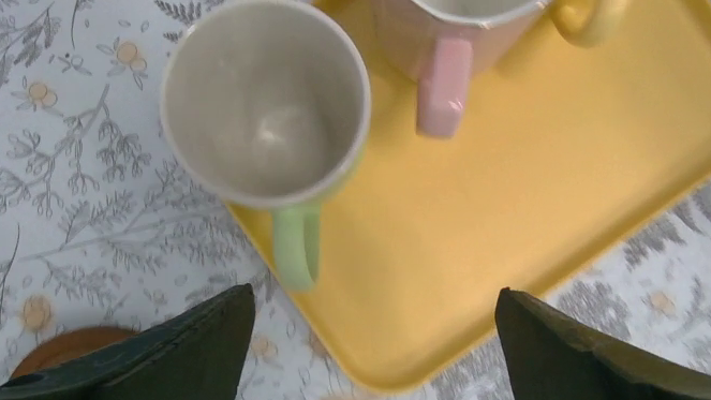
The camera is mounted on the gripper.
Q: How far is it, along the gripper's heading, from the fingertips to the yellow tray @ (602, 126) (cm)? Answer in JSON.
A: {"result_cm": 15.7}
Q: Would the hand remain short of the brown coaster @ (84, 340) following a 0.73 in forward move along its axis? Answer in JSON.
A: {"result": true}
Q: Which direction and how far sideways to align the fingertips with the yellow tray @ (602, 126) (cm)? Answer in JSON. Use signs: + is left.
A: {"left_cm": -13.8}
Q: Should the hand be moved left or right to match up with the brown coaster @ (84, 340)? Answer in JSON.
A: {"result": "left"}
